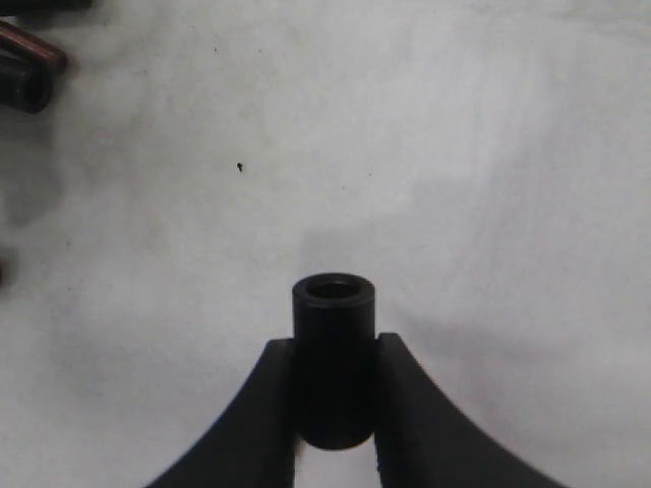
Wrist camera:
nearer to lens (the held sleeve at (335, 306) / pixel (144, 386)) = held sleeve at (335, 306)
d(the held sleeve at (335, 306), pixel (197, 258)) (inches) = 3.8
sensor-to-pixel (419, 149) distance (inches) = 7.1
